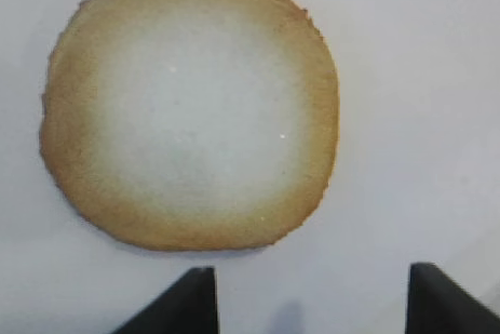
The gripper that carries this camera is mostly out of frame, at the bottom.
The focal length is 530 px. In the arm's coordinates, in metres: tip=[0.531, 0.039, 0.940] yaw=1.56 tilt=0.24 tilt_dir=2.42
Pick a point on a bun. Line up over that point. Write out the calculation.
Bun: pixel (192, 108)
Going straight down, the gripper lands at: (277, 244)
Error right in the image ≈ -0.028 m
Error up in the image ≈ 0.047 m
Image right, in the arm's axes = (cos(yaw), sin(yaw)) = (cos(1.56), sin(1.56)) = (0.011, 1.000)
Image up, in the arm's axes = (-sin(yaw), cos(yaw)) = (-1.000, 0.011)
Move = error right × image right + error up × image up = -0.028 × (0.011, 1.000) + 0.047 × (-1.000, 0.011) = (-0.047, -0.027) m
Goal = tip + move = (0.531, 0.039) + (-0.047, -0.027) = (0.484, 0.012) m
Length of the move = √((-0.047)² + (-0.027)²) = 0.054 m
Lined up to begin with (within 0.02 m)? 0.054 ≥ 0.02, so no
